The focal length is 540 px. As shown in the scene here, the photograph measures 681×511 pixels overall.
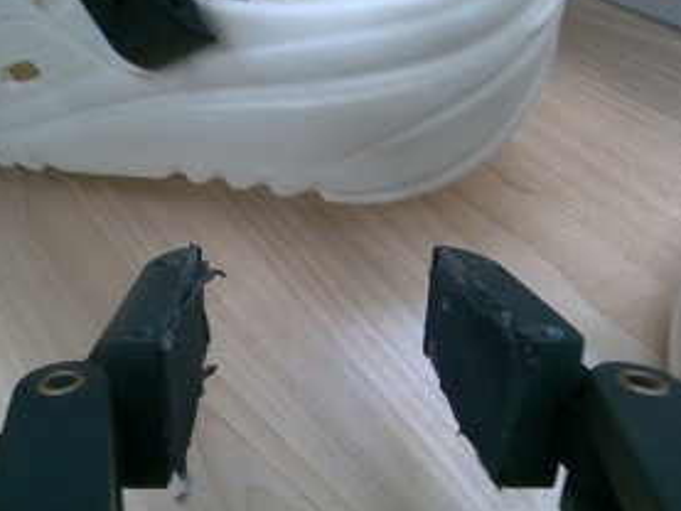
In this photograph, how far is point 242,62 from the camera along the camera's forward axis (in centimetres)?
12.8

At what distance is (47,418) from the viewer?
0.06 metres

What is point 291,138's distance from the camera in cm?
13.8

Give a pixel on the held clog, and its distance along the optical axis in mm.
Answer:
(247, 101), 133 mm

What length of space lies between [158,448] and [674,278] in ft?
0.52

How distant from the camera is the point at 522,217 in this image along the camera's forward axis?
182mm

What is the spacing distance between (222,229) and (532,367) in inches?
5.34

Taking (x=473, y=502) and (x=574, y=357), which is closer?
(x=574, y=357)

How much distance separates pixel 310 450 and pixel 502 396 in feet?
0.29

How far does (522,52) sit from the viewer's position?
0.450 feet

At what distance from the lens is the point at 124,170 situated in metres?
0.18

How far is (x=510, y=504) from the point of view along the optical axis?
0.14m

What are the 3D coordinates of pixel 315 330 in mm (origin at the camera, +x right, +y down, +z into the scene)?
(-8, 24, 169)

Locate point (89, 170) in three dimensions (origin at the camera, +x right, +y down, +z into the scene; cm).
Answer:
(-9.0, -3.1, 18.3)

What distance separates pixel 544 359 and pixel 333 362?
9.7 centimetres

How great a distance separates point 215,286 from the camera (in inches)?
7.02

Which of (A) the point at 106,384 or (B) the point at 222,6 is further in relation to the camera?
(B) the point at 222,6

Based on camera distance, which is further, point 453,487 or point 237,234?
point 237,234
